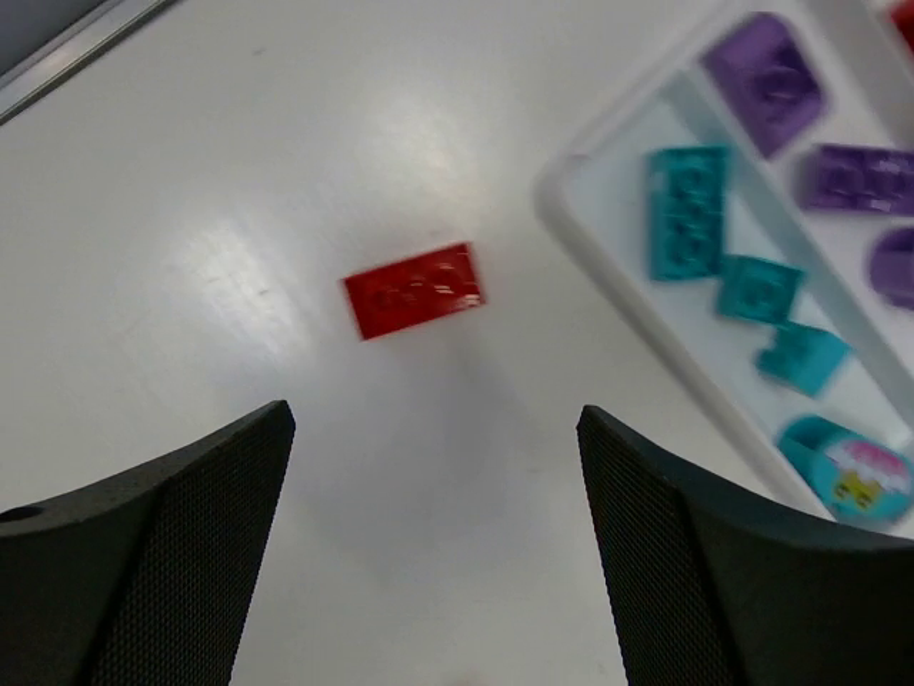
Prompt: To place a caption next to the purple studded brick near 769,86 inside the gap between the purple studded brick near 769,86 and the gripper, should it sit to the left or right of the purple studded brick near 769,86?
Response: Left.

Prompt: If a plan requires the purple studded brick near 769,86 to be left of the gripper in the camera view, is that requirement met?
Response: No.

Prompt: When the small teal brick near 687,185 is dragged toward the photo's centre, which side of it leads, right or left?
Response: Left.

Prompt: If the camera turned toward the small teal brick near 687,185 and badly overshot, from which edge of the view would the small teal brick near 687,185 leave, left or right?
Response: Left.

